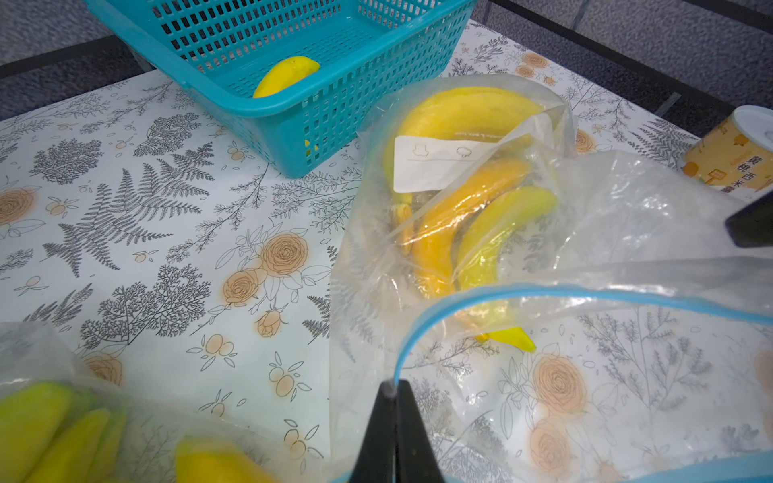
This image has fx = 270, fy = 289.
If the gripper were moved 30 cm forward, would its fingertips pass beyond the basket at (379, 46)?
yes

robot gripper, reach the basket at (379, 46): which vertical image direction?
up

What direction should the gripper shift laterally to get closer to the yellow banana at (294, 69)?
left

After a forward step of 65 cm, would the gripper's fingertips sit short of the yellow banana at (294, 69)?
no

